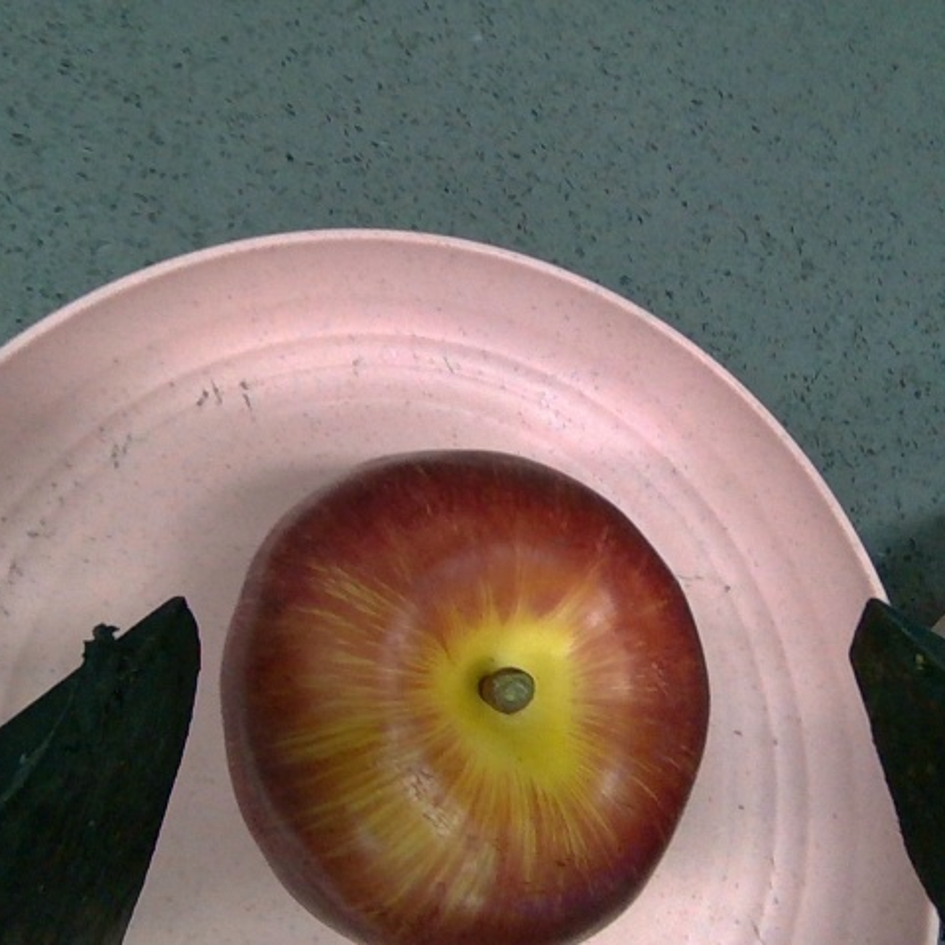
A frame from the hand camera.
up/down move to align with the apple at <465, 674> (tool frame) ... 0.006 m down.
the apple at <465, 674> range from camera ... 0.102 m.
